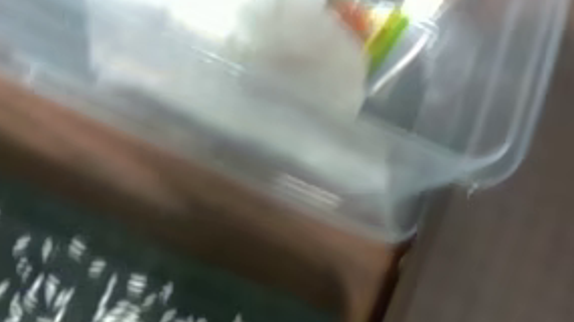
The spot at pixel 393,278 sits 32.9cm from the camera.
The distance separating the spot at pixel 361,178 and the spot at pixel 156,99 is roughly 10.2cm.
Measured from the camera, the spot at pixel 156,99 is 30.6cm away.
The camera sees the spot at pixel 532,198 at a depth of 36.0cm.
